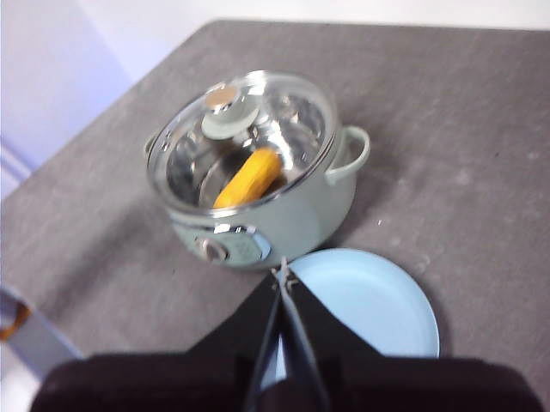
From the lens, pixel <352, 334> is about 8.9 cm away.
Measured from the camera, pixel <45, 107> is 136.7 cm away.
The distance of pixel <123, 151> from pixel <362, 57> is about 49.6 cm.
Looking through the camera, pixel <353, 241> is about 49.0 cm away.
